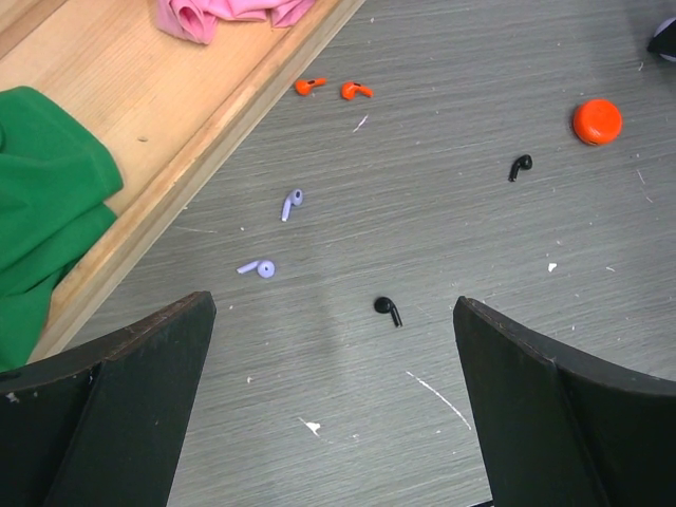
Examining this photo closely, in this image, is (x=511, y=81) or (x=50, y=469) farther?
(x=511, y=81)

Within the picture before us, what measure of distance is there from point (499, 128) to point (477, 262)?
148 mm

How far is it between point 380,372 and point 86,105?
0.369 m

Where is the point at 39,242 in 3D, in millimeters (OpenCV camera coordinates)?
(-240, -10, 329)

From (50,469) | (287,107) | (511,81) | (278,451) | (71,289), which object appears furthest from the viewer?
(511,81)

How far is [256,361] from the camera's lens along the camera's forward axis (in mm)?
364

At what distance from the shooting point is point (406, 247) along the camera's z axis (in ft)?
1.310

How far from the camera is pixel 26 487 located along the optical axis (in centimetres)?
6.5

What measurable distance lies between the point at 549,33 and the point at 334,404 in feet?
1.530

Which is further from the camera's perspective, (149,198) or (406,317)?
(406,317)

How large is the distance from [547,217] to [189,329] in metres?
0.399

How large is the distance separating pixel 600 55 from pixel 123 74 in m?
0.515

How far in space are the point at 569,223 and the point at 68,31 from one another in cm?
53.2

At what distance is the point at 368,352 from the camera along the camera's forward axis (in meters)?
0.377

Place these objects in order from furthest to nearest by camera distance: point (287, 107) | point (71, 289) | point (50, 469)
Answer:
point (287, 107) → point (71, 289) → point (50, 469)

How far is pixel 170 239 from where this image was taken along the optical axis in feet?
1.229

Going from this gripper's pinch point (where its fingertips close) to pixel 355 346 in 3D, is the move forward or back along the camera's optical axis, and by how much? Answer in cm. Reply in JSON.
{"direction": "forward", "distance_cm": 22.7}

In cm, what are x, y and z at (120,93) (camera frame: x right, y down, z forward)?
(-20.6, -15.4, 39.0)

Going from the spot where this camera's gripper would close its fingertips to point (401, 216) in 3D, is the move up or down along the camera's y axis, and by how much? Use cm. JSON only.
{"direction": "up", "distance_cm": 5.5}

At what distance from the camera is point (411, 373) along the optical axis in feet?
1.239

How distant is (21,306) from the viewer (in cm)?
28.9

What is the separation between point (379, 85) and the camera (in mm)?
429

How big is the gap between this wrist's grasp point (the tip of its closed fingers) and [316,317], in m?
0.232

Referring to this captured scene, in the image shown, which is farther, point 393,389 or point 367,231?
point 367,231

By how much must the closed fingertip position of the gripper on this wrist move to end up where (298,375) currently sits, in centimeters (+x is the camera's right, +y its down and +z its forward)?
(-3.3, 8.9, 21.7)

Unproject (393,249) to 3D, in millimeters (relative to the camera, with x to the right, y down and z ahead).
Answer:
(53, -5, 397)

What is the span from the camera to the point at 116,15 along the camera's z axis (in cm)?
40.3
